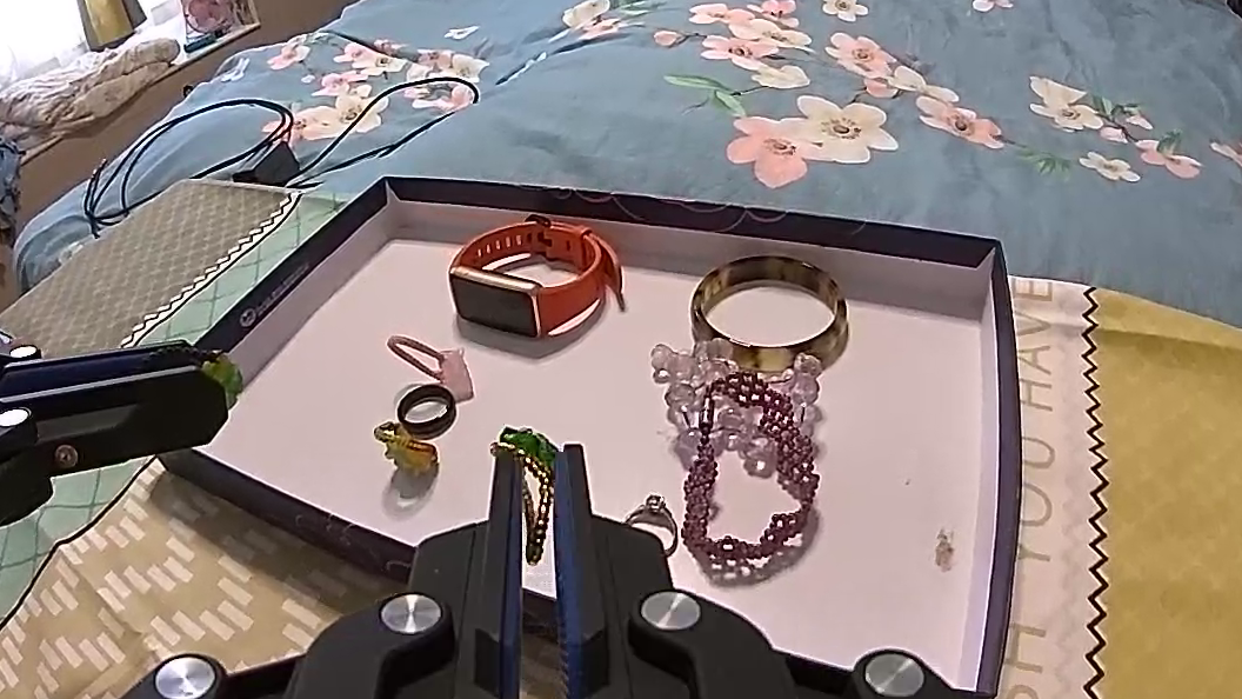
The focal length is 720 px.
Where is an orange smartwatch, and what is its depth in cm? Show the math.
Pixel: (503, 303)
Edge pixels: (455, 306), (613, 249)
Apparent span = √((613 - 455)² + (306 - 249)²) = 168 px
Actual span ≈ 6.9 cm
Depth = focal length · actual span / apparent span = 720 · 6.9 / 168 = 29.6 cm
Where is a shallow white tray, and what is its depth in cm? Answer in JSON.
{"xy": [915, 440], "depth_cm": 21.2}
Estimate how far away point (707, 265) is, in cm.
30.0
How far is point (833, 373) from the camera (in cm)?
24.3
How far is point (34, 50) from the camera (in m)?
1.95
